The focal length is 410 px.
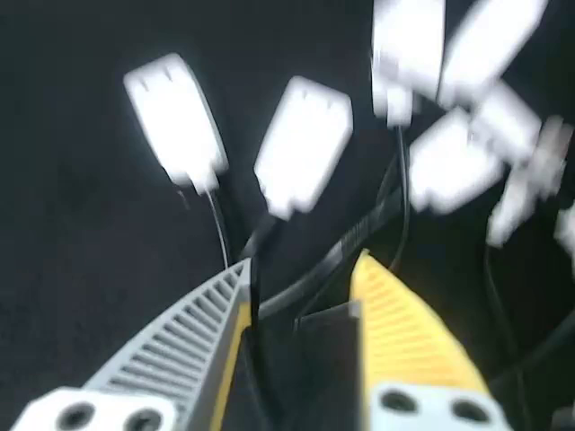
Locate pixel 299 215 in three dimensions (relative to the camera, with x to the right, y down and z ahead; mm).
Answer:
(11, 2, 205)

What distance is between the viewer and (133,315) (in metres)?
0.215

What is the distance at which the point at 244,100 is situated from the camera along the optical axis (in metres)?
0.210

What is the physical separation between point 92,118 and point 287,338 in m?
0.154

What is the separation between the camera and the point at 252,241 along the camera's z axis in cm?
20.8

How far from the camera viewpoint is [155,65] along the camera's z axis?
0.704 ft

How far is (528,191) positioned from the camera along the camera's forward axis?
180 mm

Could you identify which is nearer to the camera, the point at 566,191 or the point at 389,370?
the point at 389,370

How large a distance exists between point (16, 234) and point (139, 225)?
0.069 metres

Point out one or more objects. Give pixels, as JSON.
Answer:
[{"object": "black cord", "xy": [314, 279]}]

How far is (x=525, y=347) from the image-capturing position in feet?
0.638

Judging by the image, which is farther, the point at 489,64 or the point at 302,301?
the point at 302,301

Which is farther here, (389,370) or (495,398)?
(495,398)

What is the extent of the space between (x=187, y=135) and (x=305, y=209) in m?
0.068

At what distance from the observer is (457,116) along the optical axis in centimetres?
18.7

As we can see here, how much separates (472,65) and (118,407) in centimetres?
17.9

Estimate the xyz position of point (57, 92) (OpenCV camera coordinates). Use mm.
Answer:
(-118, -63, 220)

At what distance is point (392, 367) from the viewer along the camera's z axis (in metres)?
0.086
